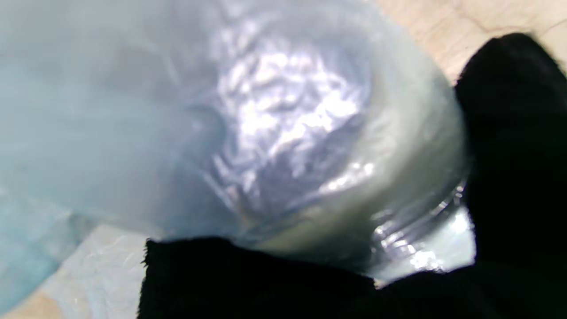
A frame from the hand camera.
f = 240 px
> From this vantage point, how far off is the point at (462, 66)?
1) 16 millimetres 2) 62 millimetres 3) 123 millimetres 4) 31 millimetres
3) 123 millimetres
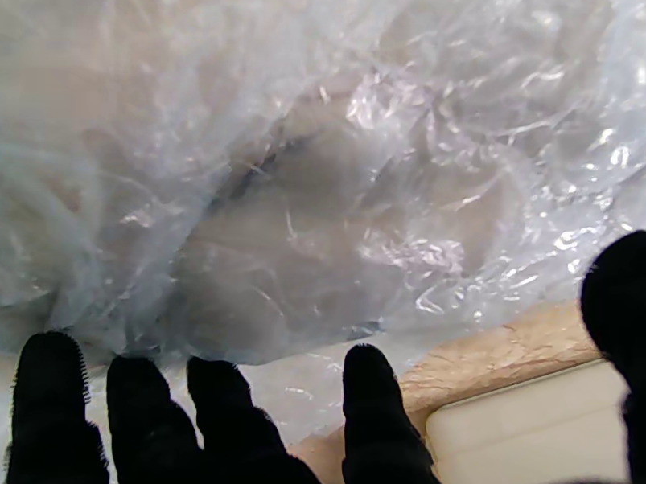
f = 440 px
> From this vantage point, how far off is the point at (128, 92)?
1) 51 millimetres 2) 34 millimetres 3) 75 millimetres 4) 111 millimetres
3) 75 millimetres
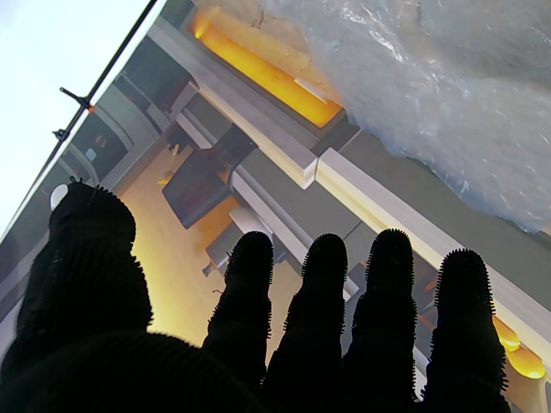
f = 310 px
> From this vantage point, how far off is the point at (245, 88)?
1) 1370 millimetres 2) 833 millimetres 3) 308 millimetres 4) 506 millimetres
2) 833 millimetres
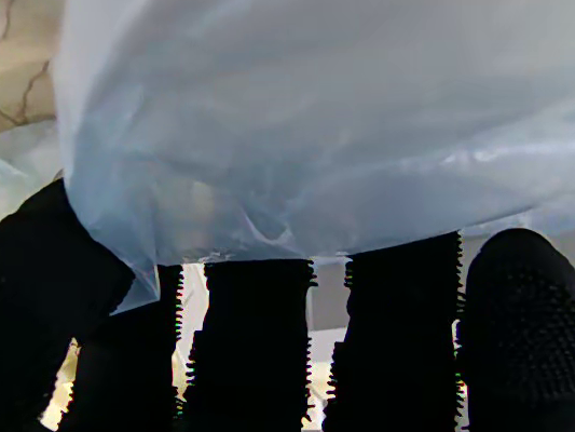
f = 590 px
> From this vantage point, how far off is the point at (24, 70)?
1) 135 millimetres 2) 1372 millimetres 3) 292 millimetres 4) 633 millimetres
1) 135 millimetres
